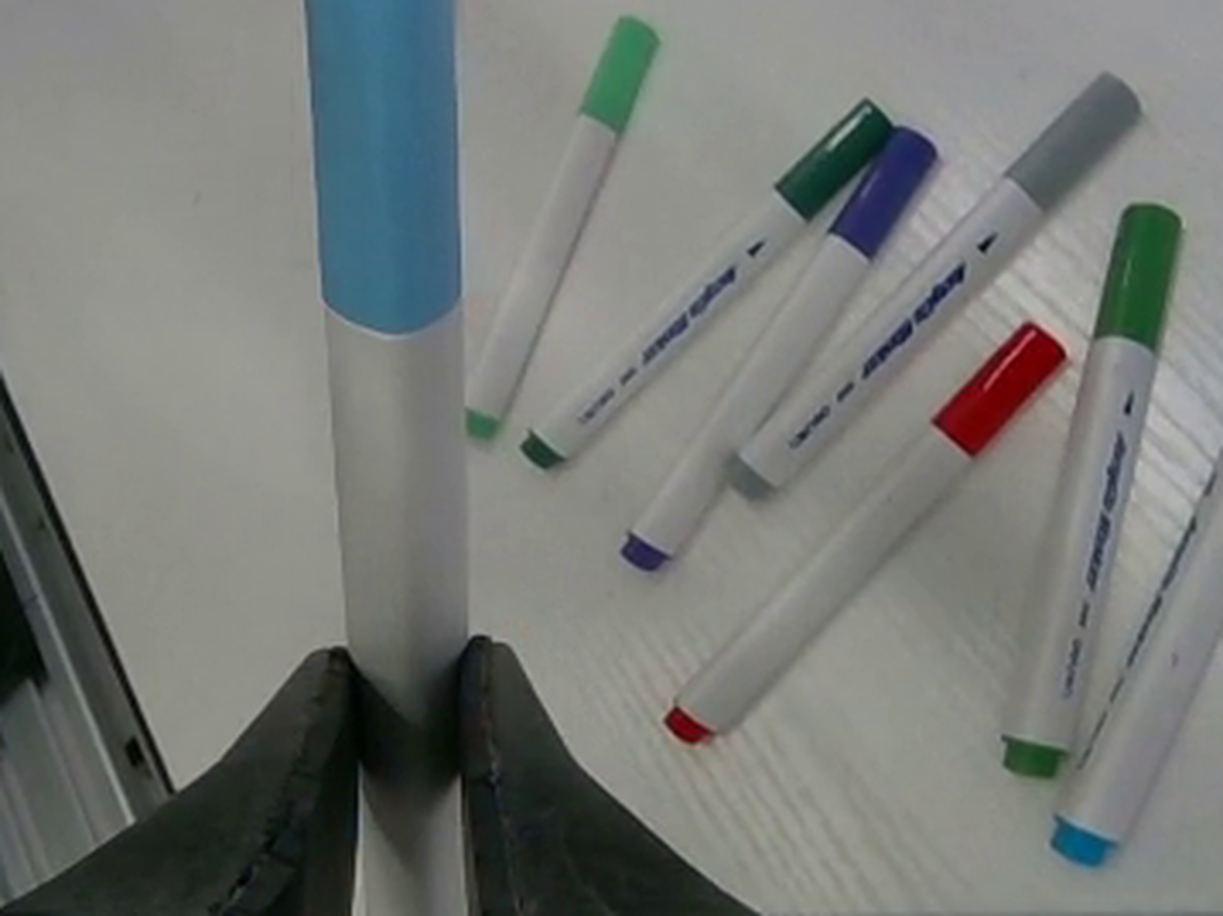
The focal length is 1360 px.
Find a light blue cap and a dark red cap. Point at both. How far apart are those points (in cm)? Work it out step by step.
Light blue cap: at (374, 8), depth ≈ 10.4 cm
Dark red cap: at (1026, 360), depth ≈ 29.0 cm
Difference in the image plane ≈ 12.9 cm
Depth difference = 29.0 - 10.4 = 18.6 cm
Straight-line distance = √(difference in the image plane² + depth difference²) = √(12.9² + 18.6²) = 22.6 cm
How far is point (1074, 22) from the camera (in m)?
0.30
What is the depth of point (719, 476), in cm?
32.6
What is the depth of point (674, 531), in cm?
32.8
